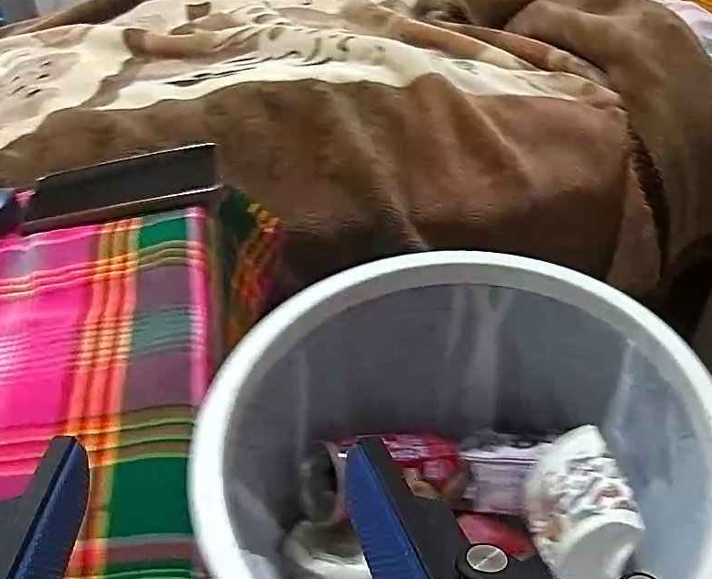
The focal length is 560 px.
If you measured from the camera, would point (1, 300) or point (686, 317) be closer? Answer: point (1, 300)
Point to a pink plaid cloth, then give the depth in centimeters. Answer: (78, 344), 27.0 centimeters
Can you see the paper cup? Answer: yes
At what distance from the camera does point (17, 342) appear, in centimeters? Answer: roughly 27.1 centimeters
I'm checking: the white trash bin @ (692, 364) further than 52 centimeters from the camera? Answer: no
